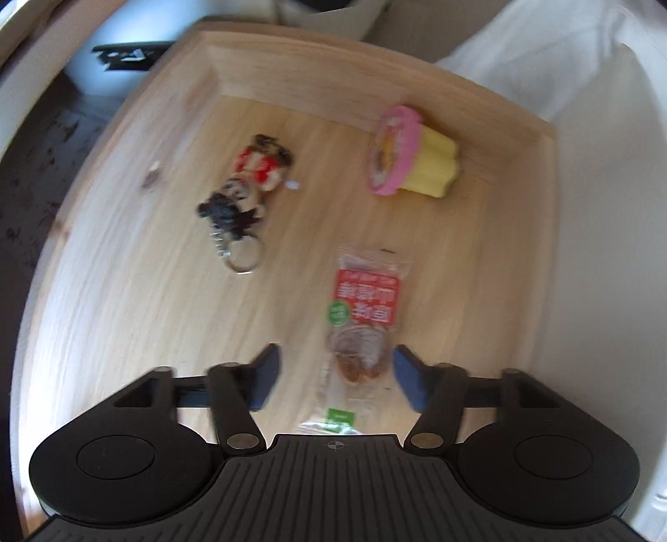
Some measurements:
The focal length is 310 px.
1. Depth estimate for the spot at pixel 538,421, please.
6.1 cm.
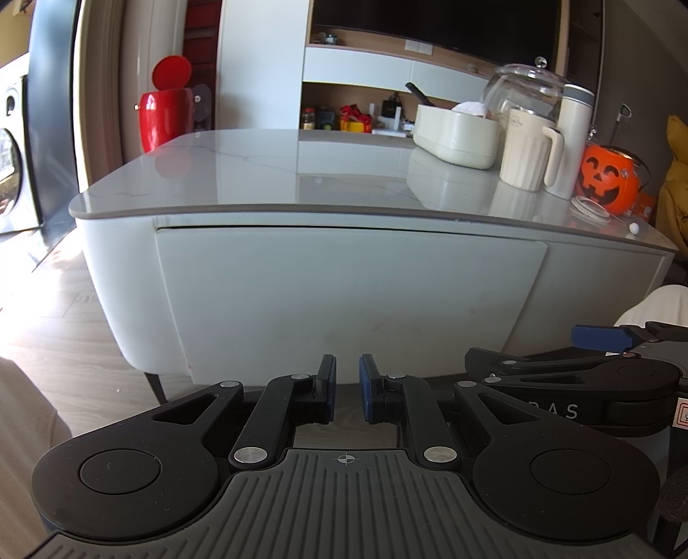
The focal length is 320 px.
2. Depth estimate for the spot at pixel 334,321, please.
36.9 cm.
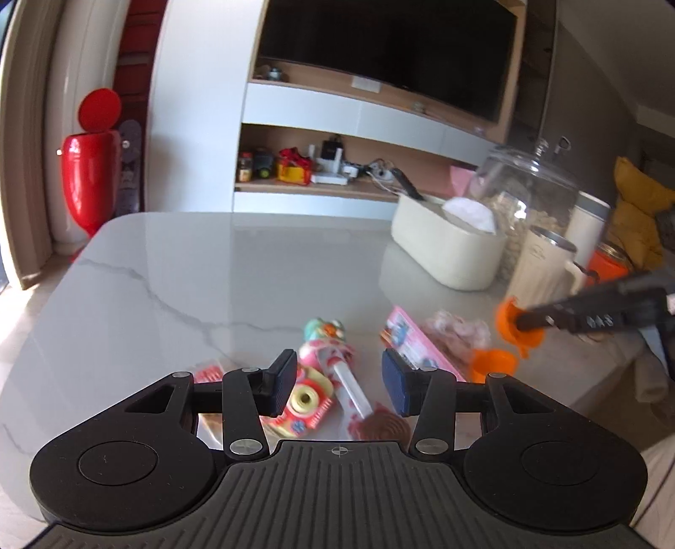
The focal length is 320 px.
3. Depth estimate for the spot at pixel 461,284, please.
48.2 cm.
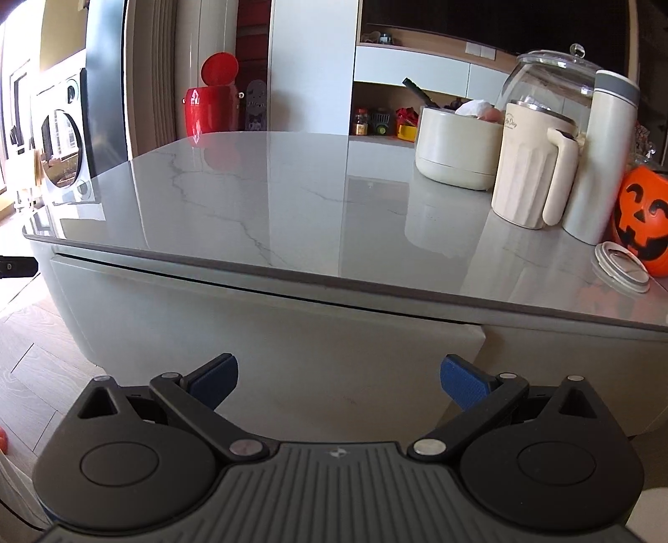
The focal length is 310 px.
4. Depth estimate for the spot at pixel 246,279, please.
23.4 cm.
